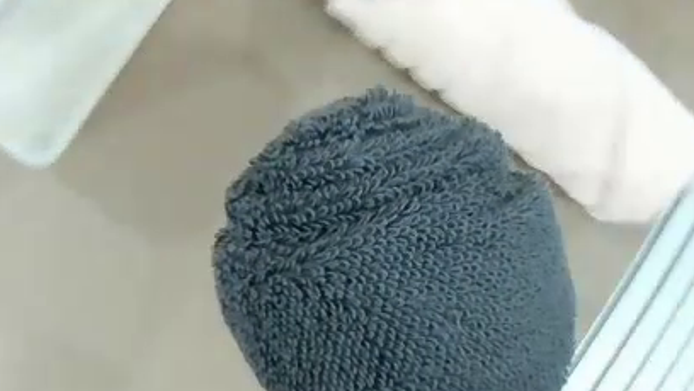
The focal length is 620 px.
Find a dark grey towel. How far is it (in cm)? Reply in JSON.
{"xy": [395, 283], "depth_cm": 9.4}
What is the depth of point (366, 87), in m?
0.328
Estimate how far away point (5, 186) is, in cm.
29.9
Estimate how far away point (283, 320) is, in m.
0.097
